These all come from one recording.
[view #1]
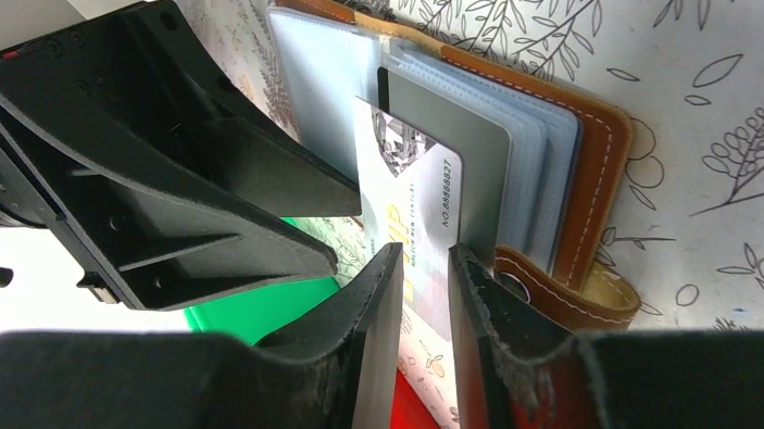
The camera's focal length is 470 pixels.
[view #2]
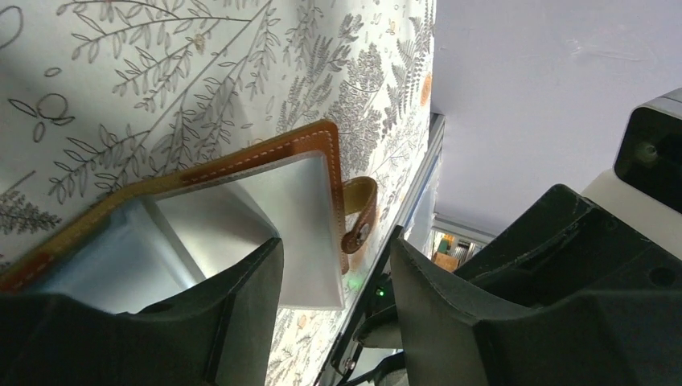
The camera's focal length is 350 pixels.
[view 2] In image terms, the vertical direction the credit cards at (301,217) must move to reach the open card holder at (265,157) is up.
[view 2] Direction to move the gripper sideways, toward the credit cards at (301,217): left.
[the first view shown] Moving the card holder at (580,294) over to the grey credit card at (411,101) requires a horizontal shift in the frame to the left.
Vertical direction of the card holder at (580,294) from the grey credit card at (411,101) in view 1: down
